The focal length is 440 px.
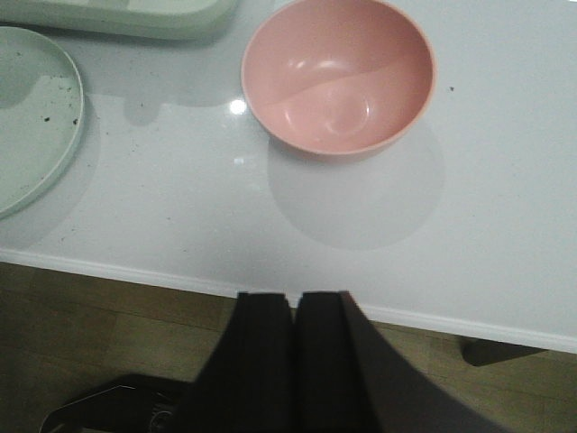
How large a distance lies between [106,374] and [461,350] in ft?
2.773

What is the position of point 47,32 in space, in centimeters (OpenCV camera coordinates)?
(-21.6, -15.8, 40.6)

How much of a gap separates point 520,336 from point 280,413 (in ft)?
0.936

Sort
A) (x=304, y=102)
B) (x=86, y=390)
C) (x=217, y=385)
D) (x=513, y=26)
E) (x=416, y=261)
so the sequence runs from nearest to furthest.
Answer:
1. (x=217, y=385)
2. (x=416, y=261)
3. (x=304, y=102)
4. (x=513, y=26)
5. (x=86, y=390)

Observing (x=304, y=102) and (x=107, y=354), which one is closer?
(x=304, y=102)

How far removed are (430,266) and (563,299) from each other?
9.0cm

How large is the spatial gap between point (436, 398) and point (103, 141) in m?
0.355

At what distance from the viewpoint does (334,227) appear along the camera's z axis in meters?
0.333

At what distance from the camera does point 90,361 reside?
1112 millimetres

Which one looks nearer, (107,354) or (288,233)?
(288,233)

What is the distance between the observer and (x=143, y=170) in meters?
0.358

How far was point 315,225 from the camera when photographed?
33.5 cm

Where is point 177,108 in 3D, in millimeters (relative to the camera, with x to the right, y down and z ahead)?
(-92, -82, 376)

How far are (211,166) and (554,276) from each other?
0.866 ft

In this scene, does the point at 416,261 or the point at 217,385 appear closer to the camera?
the point at 217,385

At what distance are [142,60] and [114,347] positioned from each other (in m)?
0.920

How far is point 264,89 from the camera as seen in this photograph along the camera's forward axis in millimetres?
328

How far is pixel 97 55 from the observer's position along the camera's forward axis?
1.302 feet

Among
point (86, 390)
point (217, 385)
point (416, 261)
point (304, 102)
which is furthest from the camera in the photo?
point (86, 390)

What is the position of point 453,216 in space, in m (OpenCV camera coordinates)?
(0.124, 0.008, 0.331)

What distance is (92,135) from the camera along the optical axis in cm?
37.0

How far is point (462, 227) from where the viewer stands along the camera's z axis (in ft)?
1.076

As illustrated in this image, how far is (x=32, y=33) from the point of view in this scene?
0.380m
